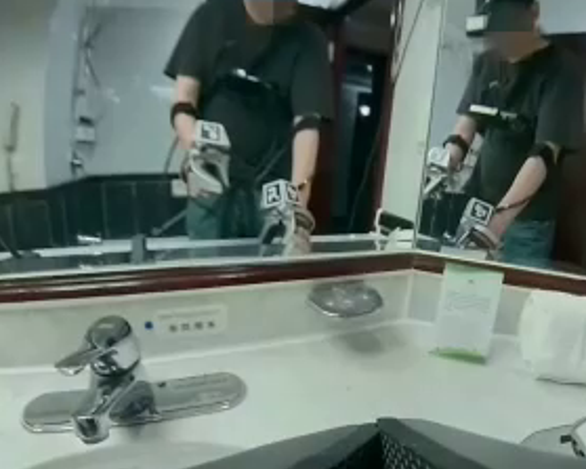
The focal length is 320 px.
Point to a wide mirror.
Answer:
[24, 108]

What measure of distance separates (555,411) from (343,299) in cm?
33.9

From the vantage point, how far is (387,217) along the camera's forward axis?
44.46 inches

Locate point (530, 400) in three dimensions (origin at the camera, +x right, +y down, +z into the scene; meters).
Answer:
(0.309, 0.225, 0.310)

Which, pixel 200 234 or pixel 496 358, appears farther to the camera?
pixel 200 234

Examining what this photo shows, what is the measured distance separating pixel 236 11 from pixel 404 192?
0.795 m

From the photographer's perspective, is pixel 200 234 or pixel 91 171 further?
pixel 91 171

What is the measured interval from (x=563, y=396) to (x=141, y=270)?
23.77 inches

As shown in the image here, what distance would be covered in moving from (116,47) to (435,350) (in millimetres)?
2550

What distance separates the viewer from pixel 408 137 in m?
0.983

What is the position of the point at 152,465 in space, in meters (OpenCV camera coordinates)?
(-0.152, 0.222, 0.269)

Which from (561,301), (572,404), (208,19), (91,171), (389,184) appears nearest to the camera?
(572,404)

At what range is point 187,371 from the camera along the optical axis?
413 mm

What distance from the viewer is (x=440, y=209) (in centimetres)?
50.3

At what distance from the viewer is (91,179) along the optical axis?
214.7 centimetres

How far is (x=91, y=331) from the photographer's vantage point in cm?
30.4

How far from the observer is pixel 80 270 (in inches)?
15.32

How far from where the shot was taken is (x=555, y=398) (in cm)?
30.2
